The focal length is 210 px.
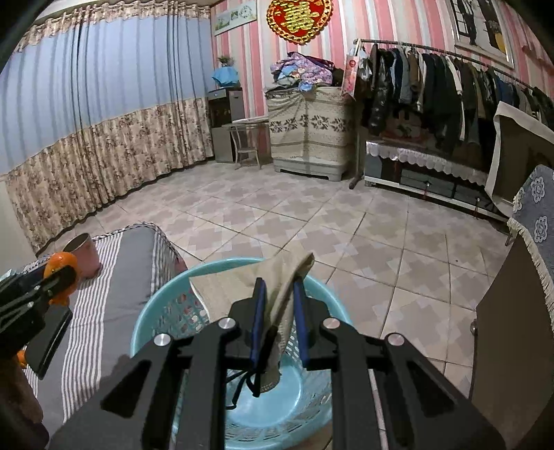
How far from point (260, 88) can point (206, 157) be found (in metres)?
1.245

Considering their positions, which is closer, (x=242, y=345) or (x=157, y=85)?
(x=242, y=345)

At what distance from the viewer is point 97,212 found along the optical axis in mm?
1827

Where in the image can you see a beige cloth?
(242, 287)

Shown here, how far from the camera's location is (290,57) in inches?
62.46

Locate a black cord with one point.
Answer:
(241, 383)

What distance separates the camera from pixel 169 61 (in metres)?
1.830

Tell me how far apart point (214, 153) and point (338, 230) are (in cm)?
237.6

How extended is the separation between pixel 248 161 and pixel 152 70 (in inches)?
71.45

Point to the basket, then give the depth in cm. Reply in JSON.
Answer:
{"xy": [156, 304], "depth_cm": 22.9}

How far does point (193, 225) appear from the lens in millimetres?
1399

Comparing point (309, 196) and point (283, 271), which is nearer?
point (283, 271)

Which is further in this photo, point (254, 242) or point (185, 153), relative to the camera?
point (185, 153)

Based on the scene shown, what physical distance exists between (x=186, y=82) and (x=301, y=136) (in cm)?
182.0

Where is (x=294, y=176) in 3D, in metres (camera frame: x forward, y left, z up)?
(2.060, -0.168, 0.498)

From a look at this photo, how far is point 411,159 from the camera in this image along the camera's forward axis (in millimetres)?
1448

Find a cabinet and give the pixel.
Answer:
(512, 329)

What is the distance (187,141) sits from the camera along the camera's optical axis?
8.340ft

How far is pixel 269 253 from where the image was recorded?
3.631ft

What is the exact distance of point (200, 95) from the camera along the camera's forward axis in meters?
2.410

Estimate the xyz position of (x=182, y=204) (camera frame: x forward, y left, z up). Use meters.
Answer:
(1.700, 0.812, 0.194)
